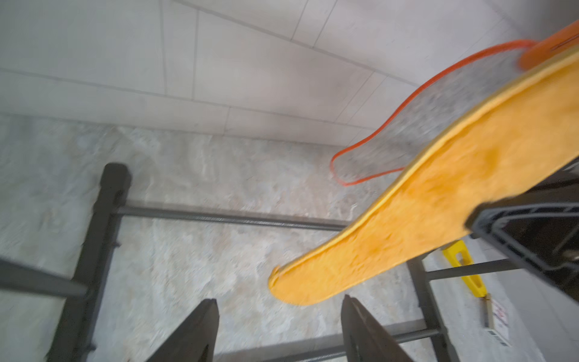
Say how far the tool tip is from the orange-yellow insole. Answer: 14.8 cm
